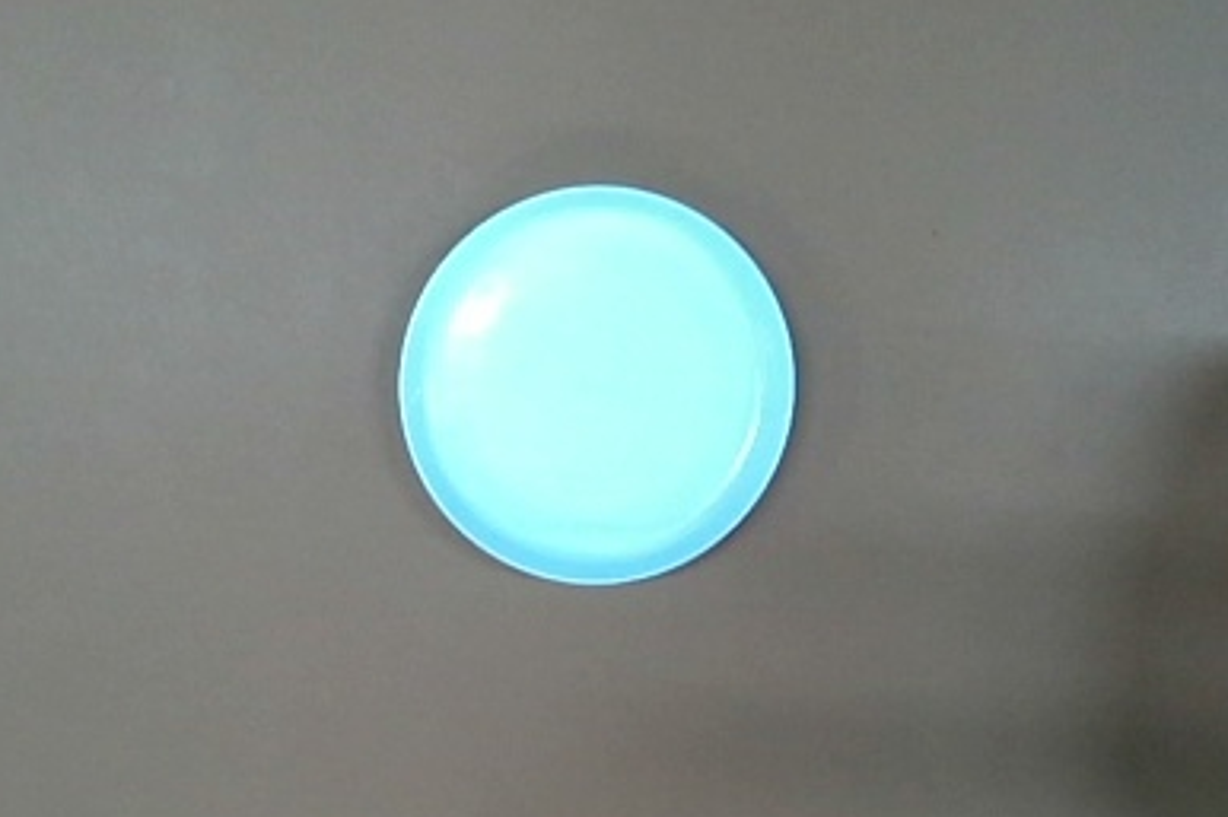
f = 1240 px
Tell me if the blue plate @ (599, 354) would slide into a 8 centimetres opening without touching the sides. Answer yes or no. No
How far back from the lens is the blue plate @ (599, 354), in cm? Around 58.9 centimetres
